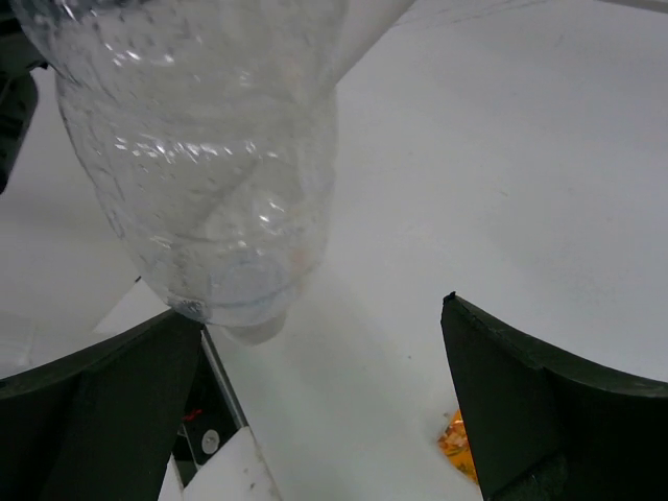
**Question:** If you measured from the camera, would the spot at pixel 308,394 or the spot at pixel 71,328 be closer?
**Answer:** the spot at pixel 308,394

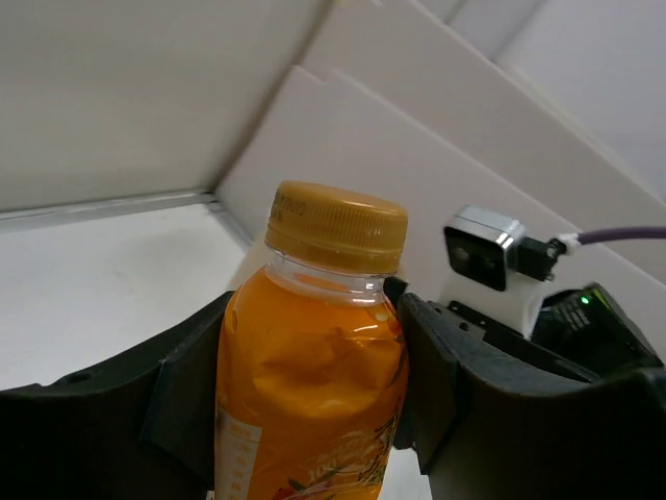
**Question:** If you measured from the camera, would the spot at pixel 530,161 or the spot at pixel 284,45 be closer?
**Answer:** the spot at pixel 530,161

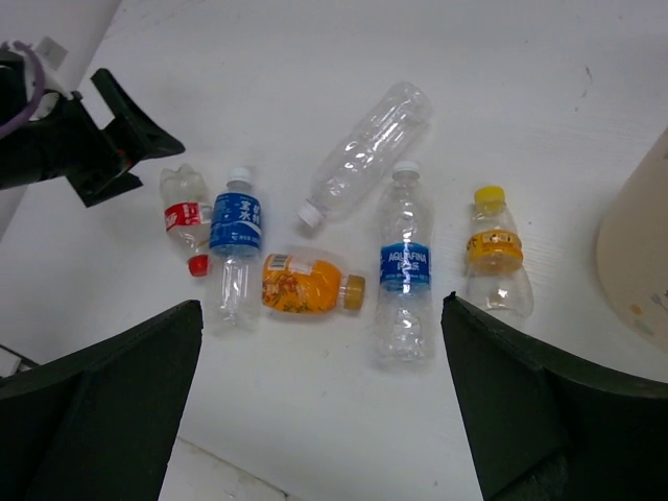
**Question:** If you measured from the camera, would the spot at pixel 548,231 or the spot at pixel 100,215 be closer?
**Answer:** the spot at pixel 548,231

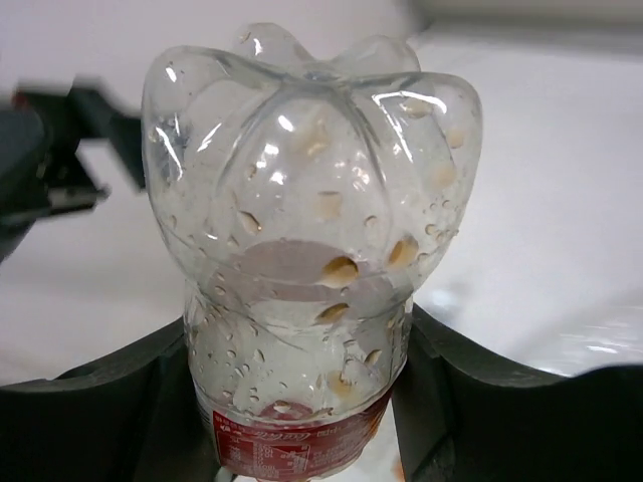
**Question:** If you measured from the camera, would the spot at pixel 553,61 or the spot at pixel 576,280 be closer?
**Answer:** the spot at pixel 576,280

